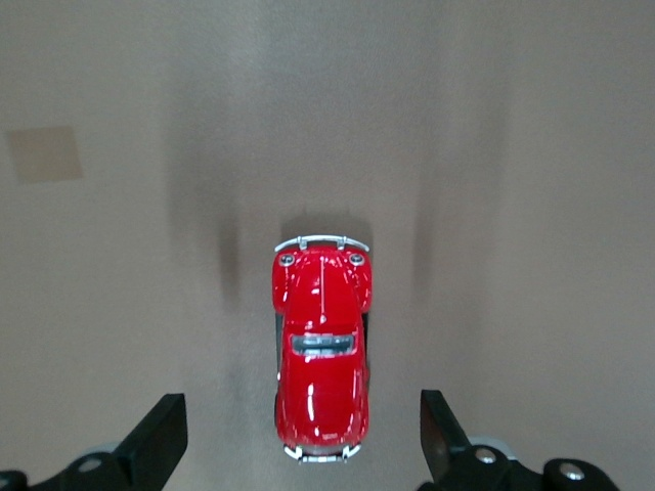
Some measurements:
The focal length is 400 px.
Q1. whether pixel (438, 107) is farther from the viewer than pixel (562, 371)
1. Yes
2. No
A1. 2

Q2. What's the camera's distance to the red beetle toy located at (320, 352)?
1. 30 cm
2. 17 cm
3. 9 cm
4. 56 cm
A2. 2

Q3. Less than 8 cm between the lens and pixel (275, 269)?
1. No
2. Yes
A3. 1

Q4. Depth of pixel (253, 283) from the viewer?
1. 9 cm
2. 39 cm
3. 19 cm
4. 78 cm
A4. 3

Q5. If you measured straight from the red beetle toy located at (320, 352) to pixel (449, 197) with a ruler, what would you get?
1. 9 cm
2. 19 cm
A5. 1

